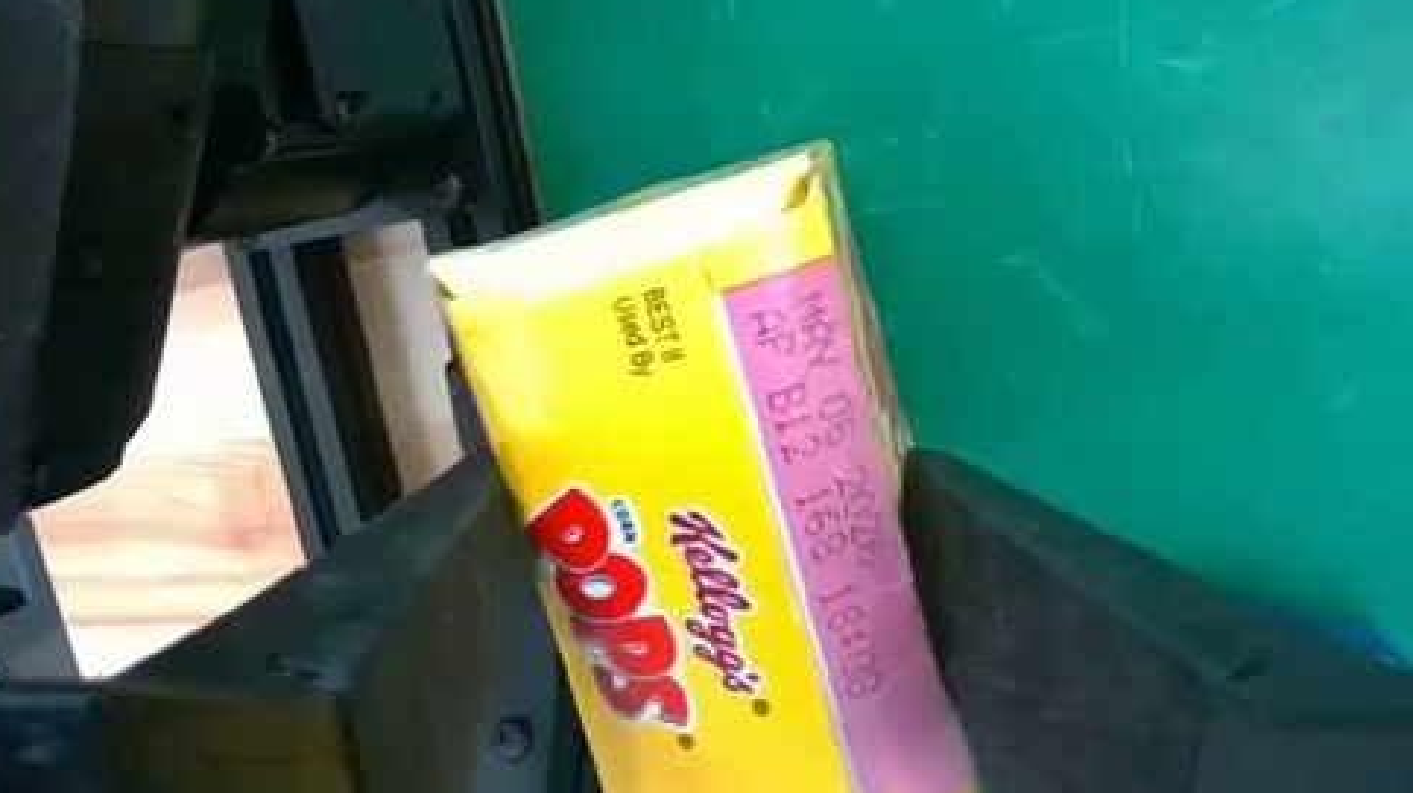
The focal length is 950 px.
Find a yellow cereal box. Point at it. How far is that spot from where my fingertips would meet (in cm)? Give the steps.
Where the fingertips would meet: at (713, 488), depth ≈ 11.0 cm
Yellow cereal box: at (665, 329), depth ≈ 8.5 cm
Forward = object depth - fingertip depth = 8.5 - 11.0 = -2.5 cm
Right of the fingertips ≈ -0.7 cm
Down from the fingertips ≈ -1.8 cm
Total distance = √(forward² + right² + down²) = √((-2.5)² + (-0.7)² + (-1.8)²) = 3.2 cm
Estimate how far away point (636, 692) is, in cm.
9.4
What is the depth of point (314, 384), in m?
0.22
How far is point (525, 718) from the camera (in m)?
0.20
